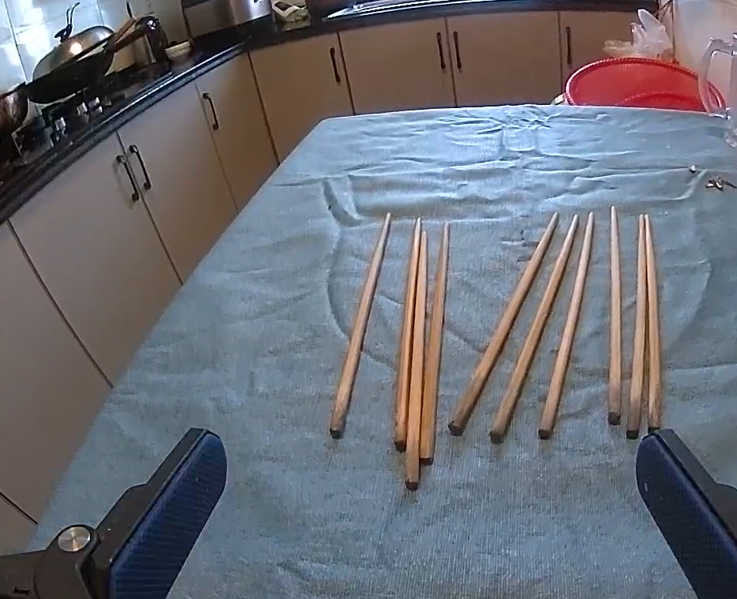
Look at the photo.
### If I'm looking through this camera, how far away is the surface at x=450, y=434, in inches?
Roughly 10.4 inches.

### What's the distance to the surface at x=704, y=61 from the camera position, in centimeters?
Somewhere near 45.0 centimeters.

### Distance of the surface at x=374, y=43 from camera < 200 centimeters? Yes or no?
Yes

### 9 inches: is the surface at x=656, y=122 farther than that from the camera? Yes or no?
Yes

